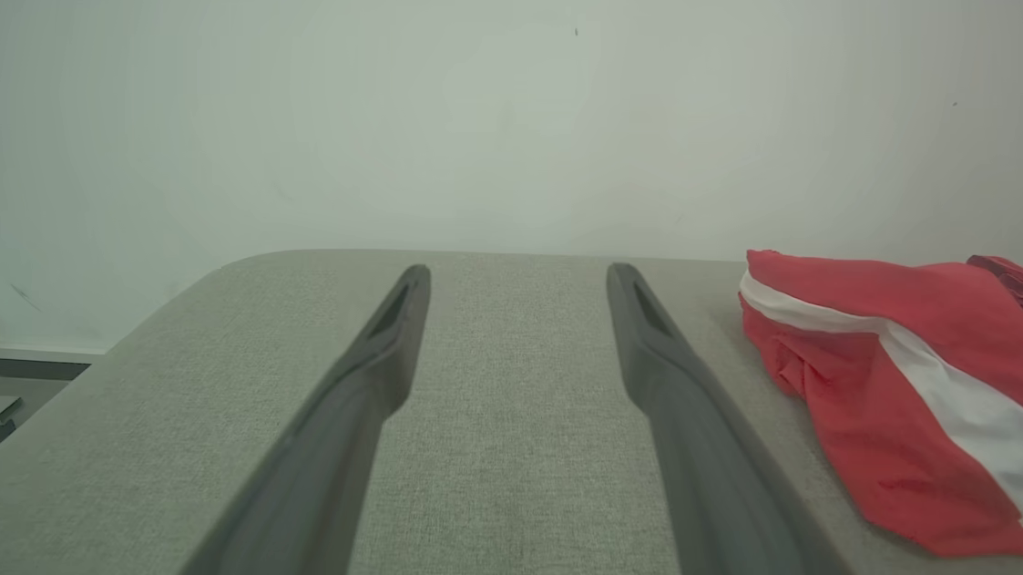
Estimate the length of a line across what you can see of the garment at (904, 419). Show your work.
True span ≈ 14.1 cm
Opposite edges: (897, 534), (914, 266)
Span in pixels = sqrt((914 - 897)^2 + (534 - 266)^2) = 269 px
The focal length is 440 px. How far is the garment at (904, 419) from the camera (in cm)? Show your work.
Depth = focal length * true span / span in pixels = 440 * 14.1 / 269 = 23.1 cm
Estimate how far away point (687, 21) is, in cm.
56.3
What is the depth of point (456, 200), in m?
0.64
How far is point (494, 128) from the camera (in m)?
0.60
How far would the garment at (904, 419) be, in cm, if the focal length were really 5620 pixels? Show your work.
Depth = focal length * true span / span in pixels = 5620 * 14.1 / 269 = 294.6 cm
